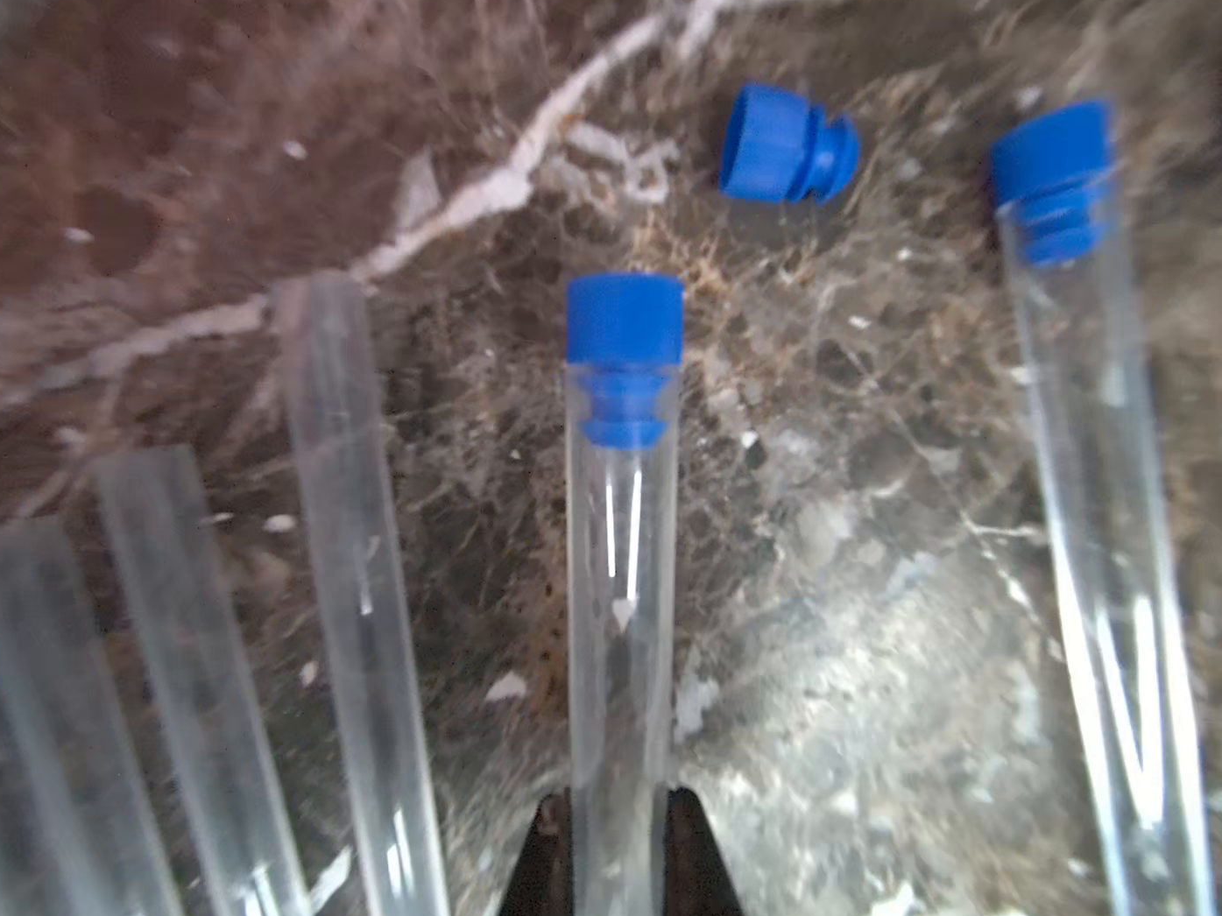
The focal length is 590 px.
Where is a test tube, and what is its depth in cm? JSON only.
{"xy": [1054, 177], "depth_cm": 9.3}
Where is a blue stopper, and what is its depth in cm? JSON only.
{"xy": [791, 155], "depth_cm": 9.3}
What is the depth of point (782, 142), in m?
0.093
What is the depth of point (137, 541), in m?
0.119
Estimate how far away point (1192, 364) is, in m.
0.106
